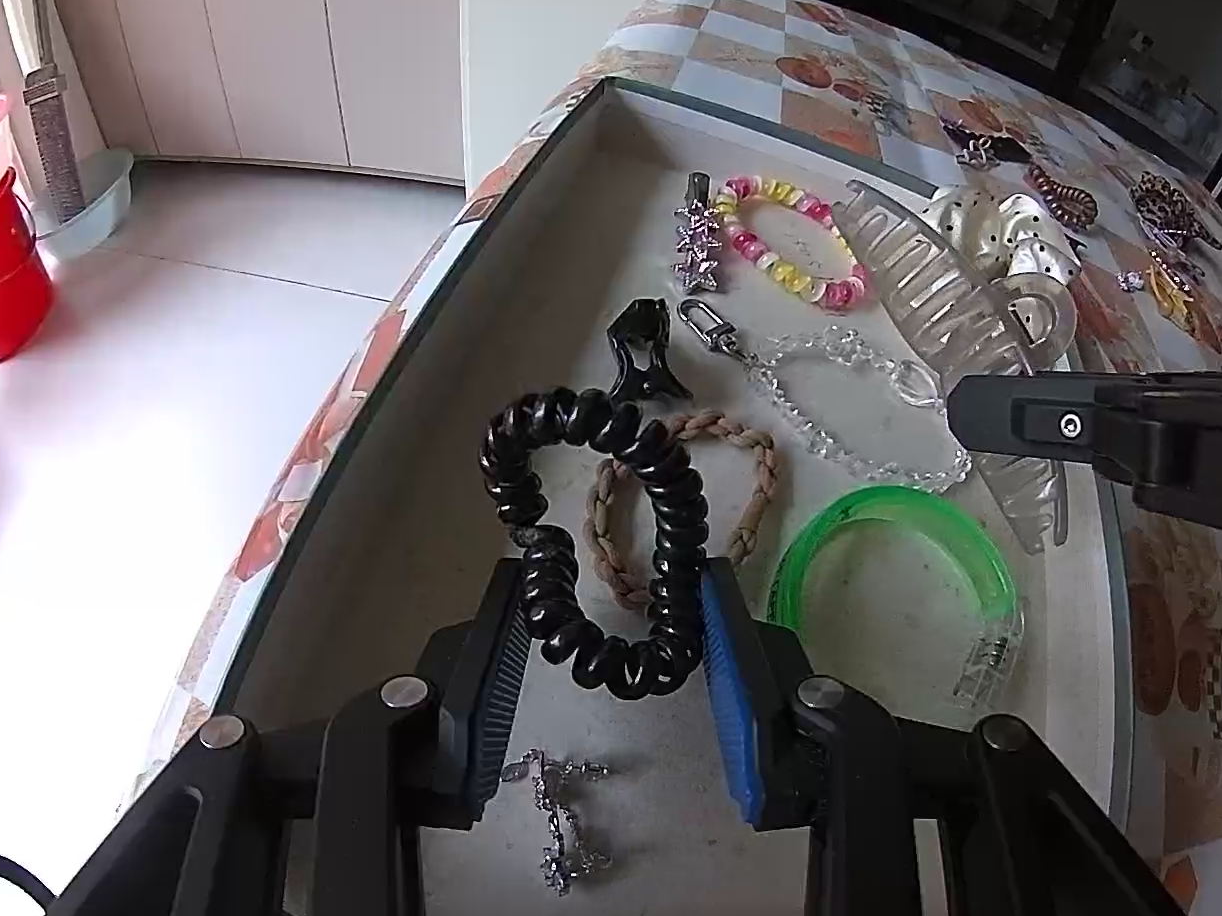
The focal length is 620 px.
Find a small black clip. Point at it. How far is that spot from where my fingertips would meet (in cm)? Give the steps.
Where the fingertips would meet: pixel (614, 579), depth ≈ 13.1 cm
Small black clip: pixel (644, 323), depth ≈ 16.3 cm
Ahead = object depth - fingertip depth = 16.3 - 13.1 = 3.2 cm
Right of the fingertips ≈ 0.8 cm
Down from the fingertips ≈ -6.0 cm
Distance = sqrt(ahead^2 + right^2 + down^2) = sqrt(3.2^2 + 0.8^2 + (-6.0)^2) = 6.8 cm
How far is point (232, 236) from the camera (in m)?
1.020
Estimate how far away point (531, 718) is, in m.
0.129
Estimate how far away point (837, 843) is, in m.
0.052
